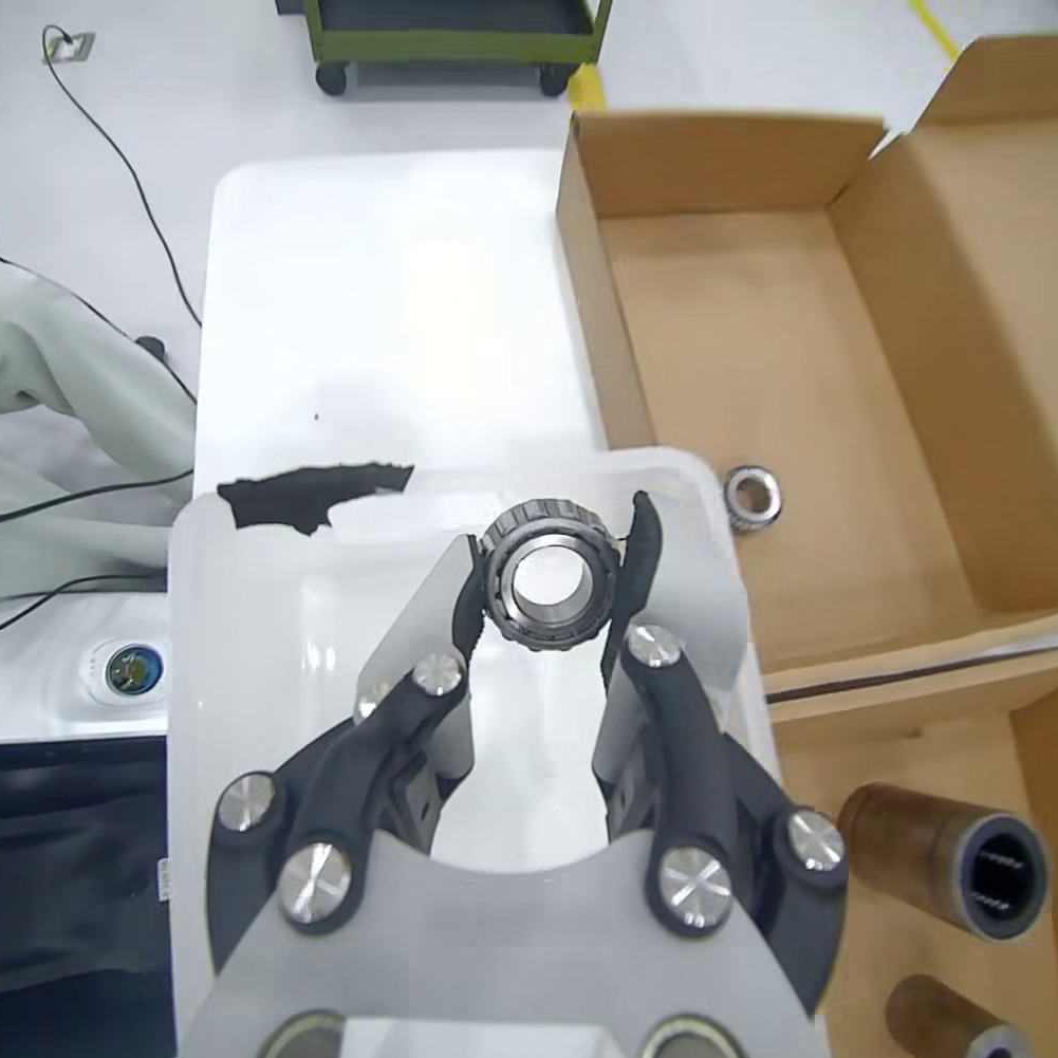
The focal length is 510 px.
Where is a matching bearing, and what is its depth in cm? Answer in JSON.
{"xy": [754, 494], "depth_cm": 27.7}
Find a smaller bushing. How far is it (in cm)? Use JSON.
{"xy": [944, 1029], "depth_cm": 19.1}
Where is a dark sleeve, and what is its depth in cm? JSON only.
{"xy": [938, 856], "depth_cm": 18.5}
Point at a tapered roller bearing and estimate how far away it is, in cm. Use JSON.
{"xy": [552, 633], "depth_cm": 12.6}
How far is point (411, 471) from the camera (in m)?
0.174
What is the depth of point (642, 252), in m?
0.325
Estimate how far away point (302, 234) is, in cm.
31.8
